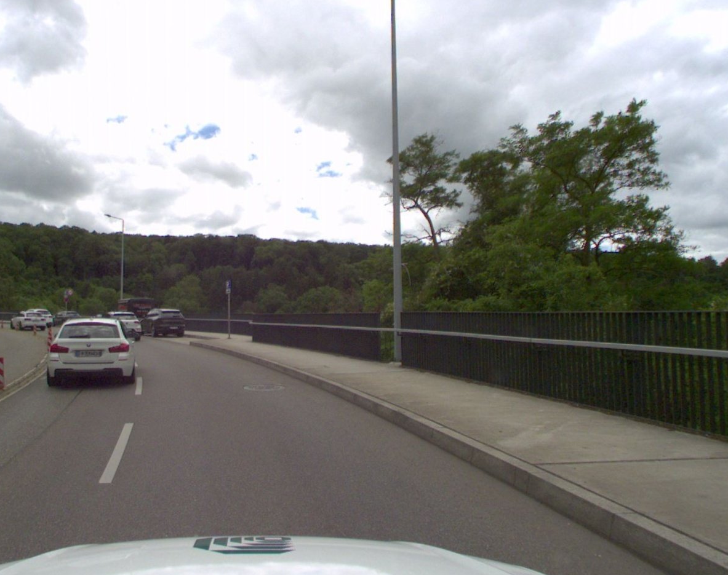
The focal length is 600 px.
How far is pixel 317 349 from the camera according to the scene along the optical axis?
2058cm

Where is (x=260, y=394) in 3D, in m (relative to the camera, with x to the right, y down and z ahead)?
(-1.97, 1.96, 10.86)

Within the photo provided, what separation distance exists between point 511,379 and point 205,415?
522 centimetres

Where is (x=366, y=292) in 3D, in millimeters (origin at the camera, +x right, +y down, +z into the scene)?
(-185, 284, 31608)

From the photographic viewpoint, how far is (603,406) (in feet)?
28.6

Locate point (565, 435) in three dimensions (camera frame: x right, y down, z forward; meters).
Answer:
(2.02, 1.56, 6.87)

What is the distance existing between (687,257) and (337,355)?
943cm

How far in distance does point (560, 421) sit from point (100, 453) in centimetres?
540

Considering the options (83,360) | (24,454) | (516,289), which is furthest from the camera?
(516,289)

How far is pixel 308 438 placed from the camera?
23.6ft

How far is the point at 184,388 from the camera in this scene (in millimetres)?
11601

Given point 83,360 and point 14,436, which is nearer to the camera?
point 14,436

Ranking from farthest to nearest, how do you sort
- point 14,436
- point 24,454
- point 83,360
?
point 83,360 → point 14,436 → point 24,454

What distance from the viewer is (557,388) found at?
9648 millimetres

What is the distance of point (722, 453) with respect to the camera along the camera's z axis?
246 inches

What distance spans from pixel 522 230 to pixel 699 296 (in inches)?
180

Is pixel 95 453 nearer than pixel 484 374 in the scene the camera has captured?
Yes

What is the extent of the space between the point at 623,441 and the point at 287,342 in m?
18.0

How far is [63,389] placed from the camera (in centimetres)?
1110

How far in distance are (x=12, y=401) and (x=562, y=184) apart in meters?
16.7

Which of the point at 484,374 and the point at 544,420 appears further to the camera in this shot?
the point at 484,374

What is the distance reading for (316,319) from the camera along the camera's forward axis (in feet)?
68.8

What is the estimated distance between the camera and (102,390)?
1105 centimetres
